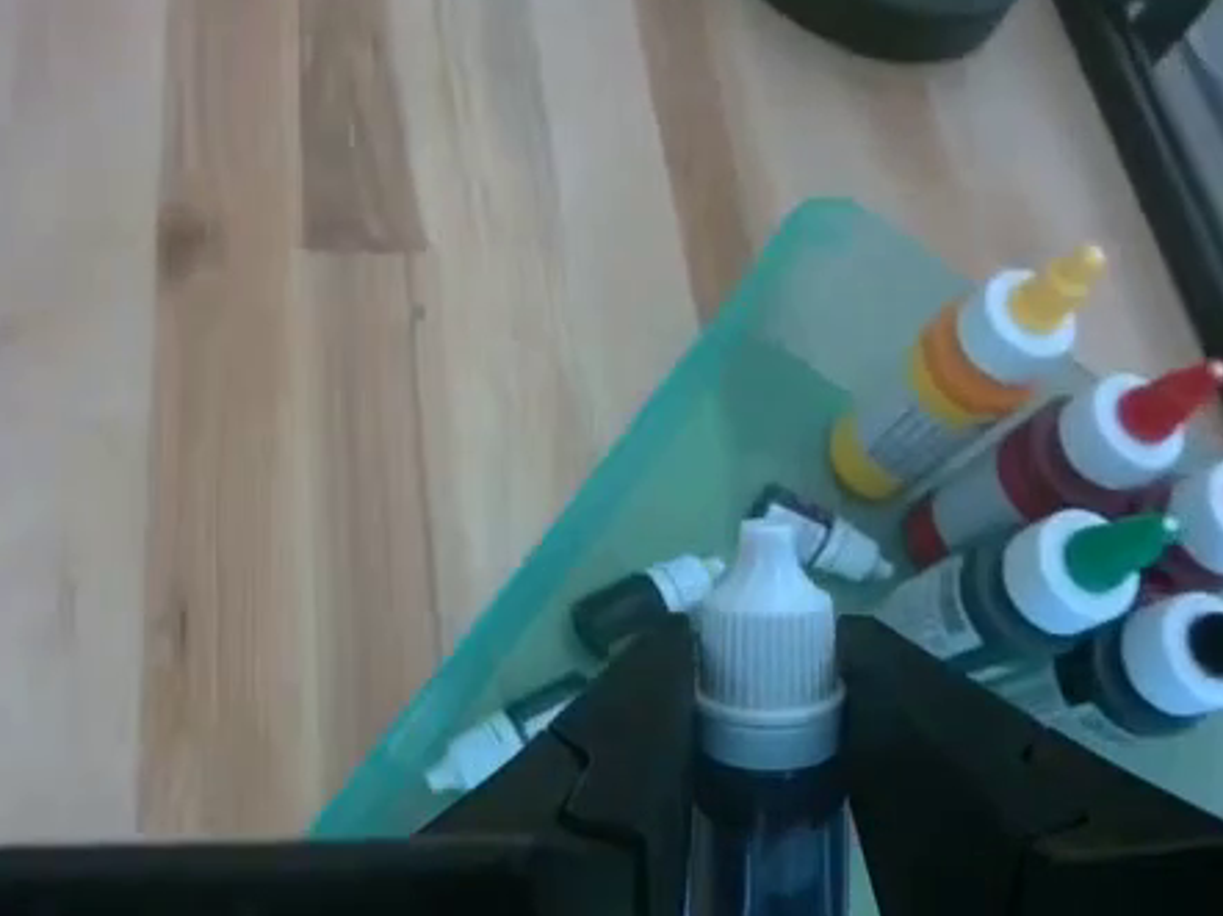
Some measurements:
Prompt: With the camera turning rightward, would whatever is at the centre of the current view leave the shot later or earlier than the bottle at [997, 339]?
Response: earlier

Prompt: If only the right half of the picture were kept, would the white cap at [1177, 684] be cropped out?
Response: no

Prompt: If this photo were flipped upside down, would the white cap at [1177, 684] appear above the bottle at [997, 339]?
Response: yes

